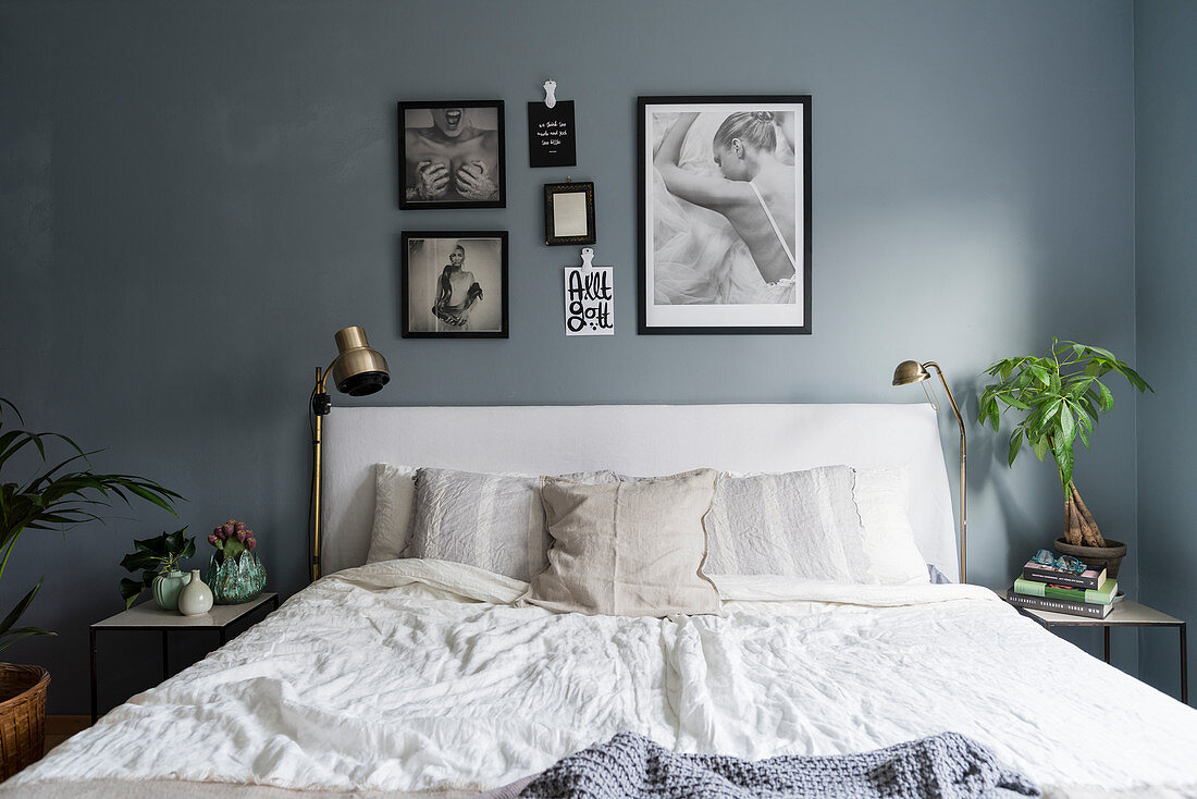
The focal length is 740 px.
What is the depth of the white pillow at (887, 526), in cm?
235.4
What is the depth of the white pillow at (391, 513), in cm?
249.6
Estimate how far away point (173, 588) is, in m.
2.408
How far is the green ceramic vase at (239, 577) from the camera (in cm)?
247.5
